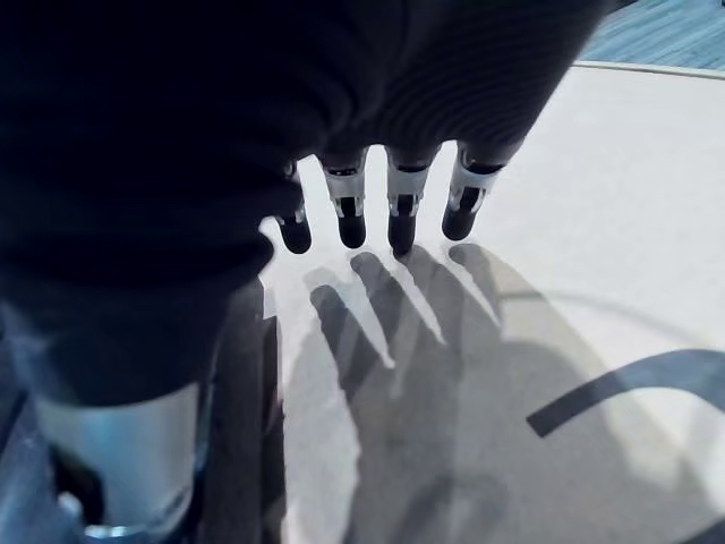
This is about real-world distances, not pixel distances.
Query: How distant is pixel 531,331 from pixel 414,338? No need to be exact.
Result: They're about 4cm apart.
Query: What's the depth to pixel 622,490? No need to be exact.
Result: It's roughly 10cm from the lens.
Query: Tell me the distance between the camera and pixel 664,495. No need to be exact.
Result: That's 9cm.
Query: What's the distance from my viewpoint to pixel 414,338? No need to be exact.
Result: About 15cm from the camera.
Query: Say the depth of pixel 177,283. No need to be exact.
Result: It's roughly 6cm from the lens.
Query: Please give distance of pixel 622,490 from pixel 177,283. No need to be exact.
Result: That's roughly 12cm.
